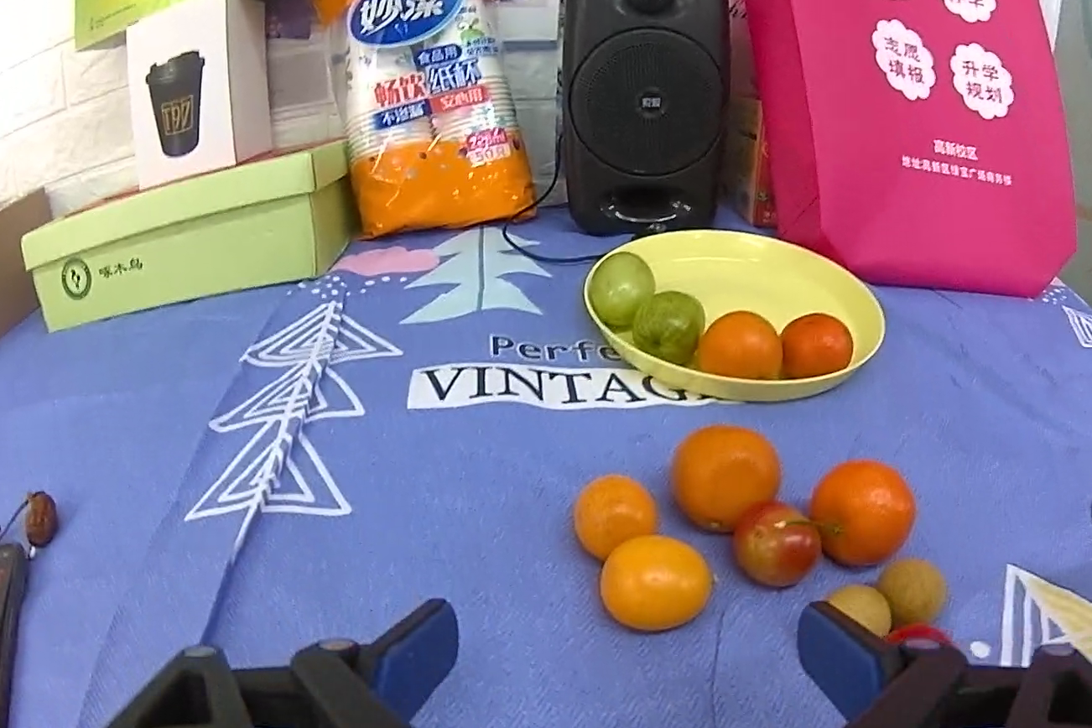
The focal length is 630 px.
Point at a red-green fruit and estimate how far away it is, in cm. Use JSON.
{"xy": [776, 542], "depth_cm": 21.2}
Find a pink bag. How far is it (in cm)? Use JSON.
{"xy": [906, 89], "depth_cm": 39.5}
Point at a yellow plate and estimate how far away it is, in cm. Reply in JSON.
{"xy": [780, 273], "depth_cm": 42.6}
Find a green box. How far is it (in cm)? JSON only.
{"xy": [185, 240], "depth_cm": 35.7}
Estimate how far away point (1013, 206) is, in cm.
43.6
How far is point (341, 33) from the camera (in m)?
0.375
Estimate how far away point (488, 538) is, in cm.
23.4
